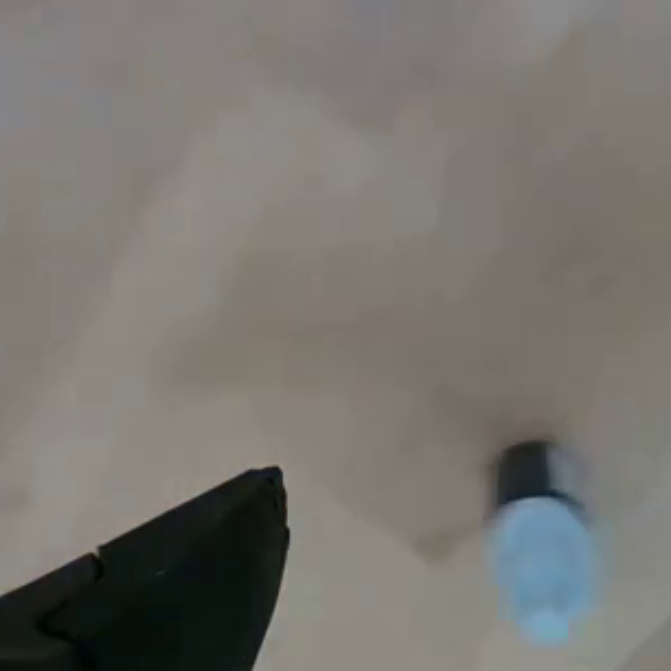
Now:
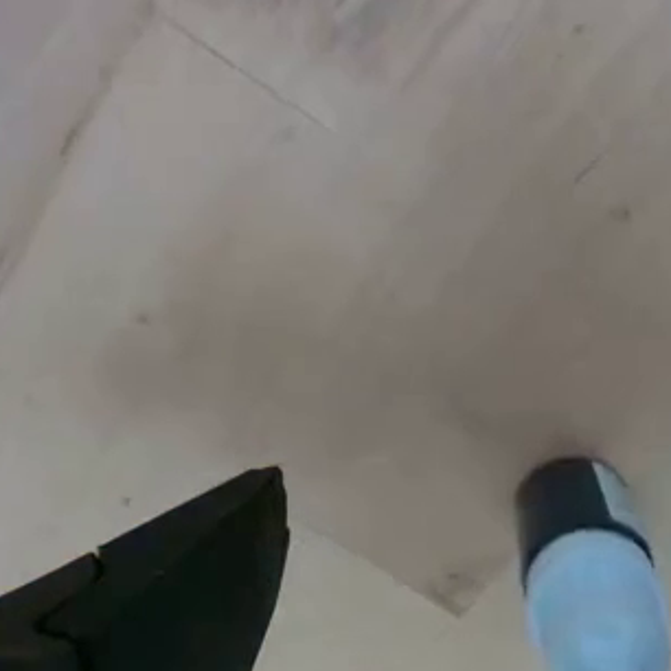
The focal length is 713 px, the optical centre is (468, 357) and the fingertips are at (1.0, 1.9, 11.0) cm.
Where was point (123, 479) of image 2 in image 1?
[180, 445]
